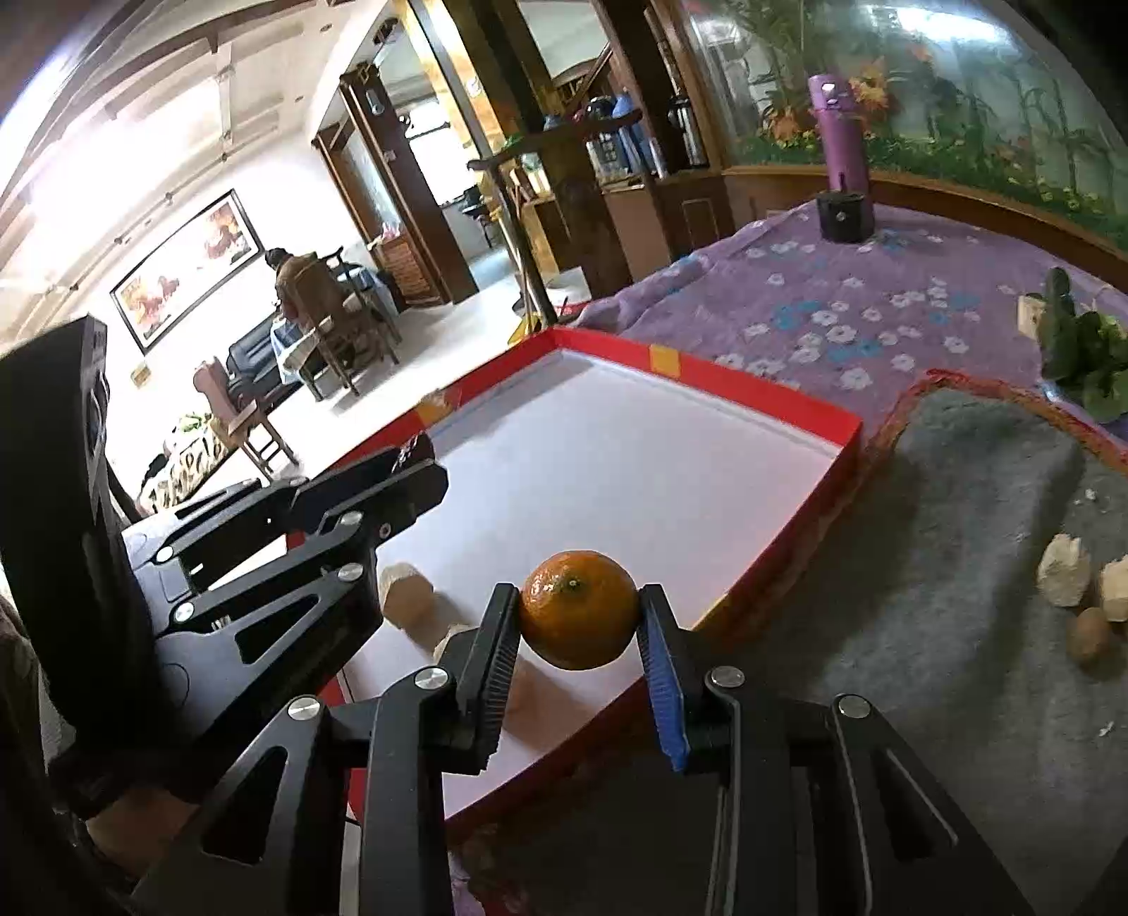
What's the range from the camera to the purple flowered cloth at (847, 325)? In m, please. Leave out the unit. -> 0.269
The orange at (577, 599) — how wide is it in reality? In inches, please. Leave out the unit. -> 1.2
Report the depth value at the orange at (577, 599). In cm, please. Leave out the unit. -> 10.6
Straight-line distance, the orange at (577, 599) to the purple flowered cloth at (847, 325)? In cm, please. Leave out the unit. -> 30.5
